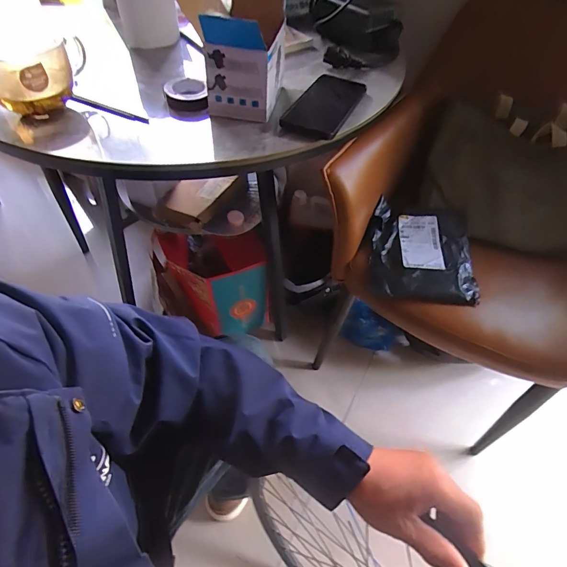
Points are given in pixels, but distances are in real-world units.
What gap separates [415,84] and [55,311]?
71.7cm

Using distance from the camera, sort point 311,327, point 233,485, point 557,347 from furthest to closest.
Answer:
point 311,327, point 233,485, point 557,347

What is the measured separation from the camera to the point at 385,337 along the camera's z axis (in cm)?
108.8

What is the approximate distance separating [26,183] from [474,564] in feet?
7.95

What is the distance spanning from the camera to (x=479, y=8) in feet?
2.33

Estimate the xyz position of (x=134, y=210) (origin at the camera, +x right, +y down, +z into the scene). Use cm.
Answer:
(-32.4, -15.8, 83.2)

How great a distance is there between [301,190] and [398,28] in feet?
1.92

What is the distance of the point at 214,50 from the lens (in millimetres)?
447

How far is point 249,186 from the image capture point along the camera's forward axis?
2.905 ft

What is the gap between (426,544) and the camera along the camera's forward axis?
0.34 meters

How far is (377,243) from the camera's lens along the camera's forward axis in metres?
0.73

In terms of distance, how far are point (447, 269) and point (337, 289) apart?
0.39m

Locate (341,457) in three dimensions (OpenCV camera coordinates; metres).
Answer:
(0.056, 0.168, 0.369)

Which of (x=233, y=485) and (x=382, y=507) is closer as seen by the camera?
(x=382, y=507)

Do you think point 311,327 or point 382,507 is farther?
point 311,327

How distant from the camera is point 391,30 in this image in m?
0.61

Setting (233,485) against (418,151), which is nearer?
(233,485)

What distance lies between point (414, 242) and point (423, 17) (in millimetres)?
408

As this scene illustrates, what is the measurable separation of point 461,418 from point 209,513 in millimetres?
648

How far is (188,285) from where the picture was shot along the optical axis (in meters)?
0.92

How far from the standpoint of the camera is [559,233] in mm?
734

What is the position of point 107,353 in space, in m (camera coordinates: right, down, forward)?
(-0.147, 0.058, 0.319)

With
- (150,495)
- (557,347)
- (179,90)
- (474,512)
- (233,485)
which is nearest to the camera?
(474,512)
